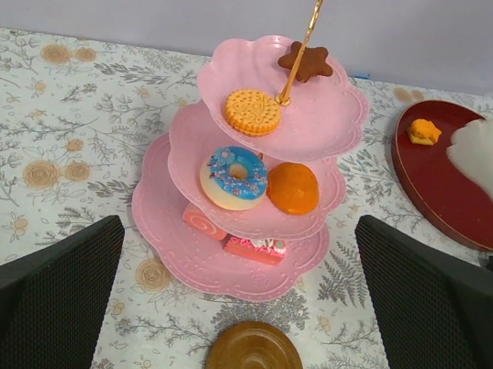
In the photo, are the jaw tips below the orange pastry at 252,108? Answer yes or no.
yes
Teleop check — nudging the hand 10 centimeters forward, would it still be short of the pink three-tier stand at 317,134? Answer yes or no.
yes
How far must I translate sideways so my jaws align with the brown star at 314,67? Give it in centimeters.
right 6.5 centimeters
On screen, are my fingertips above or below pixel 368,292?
above
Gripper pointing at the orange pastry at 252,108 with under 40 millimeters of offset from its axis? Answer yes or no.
no
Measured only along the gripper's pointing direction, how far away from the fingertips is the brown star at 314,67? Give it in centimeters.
approx. 23.1 centimeters
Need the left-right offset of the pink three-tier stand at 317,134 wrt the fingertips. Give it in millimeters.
right 63 millimeters
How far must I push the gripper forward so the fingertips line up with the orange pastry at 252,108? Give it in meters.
approx. 0.169 meters
